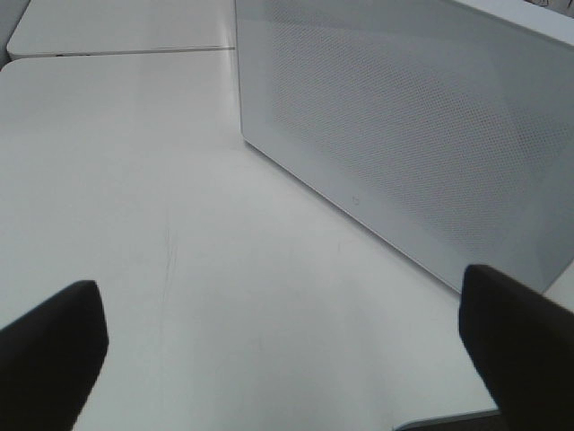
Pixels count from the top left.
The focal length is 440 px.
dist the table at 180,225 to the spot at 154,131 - 156 mm.
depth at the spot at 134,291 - 407 mm.
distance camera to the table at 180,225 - 456 mm.
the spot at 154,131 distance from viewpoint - 551 mm.
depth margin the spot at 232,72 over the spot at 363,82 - 295 mm.
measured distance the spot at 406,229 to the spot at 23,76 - 553 mm.
